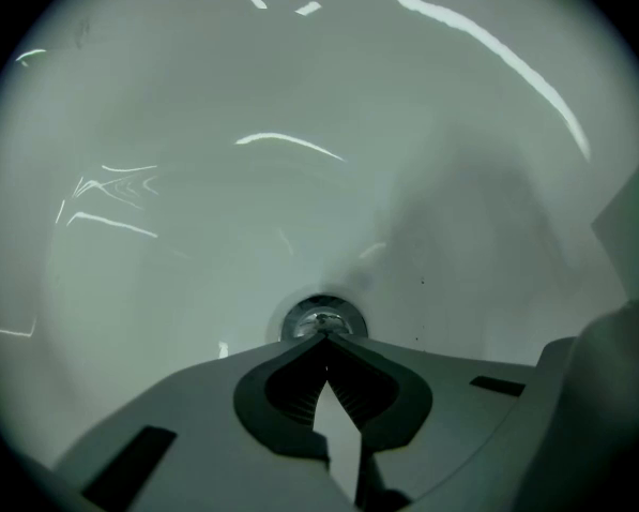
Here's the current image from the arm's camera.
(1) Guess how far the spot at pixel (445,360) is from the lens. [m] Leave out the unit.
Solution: 0.055
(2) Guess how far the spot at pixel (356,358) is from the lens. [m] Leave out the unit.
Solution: 0.075
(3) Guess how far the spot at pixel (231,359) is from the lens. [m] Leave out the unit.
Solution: 0.070
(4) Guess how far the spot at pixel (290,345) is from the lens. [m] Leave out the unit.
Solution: 0.089
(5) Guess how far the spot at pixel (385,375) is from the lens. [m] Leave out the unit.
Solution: 0.057
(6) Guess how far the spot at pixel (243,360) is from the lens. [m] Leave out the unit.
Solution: 0.070
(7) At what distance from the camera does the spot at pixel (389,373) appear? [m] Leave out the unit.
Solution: 0.056
